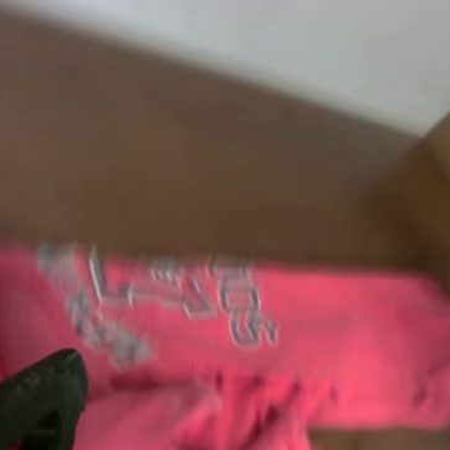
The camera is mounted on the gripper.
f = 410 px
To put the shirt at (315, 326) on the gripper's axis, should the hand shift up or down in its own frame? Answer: Down
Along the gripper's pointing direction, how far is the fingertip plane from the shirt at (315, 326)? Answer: 25.6 centimeters
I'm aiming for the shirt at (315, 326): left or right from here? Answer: Right
